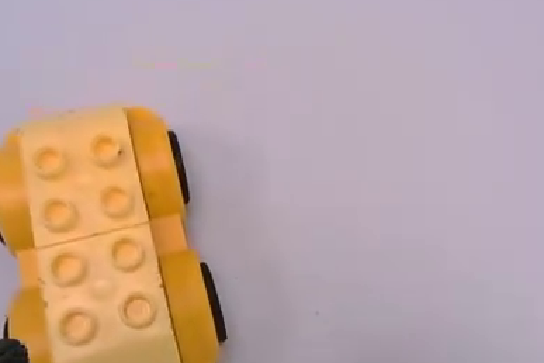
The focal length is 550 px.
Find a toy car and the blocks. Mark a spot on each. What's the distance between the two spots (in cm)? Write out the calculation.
Toy car: pixel (160, 161), depth ≈ 17.3 cm
Blocks: pixel (96, 208), depth ≈ 15.8 cm
Difference in the image plane ≈ 2.0 cm
Depth difference = 17.3 − 15.8 = 1.5 cm
Distance = √(difference in the image plane² + depth difference²) = √(2.0² + 1.5²) = 2.5 cm
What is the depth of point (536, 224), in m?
0.221
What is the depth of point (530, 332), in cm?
20.4
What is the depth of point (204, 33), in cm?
23.0
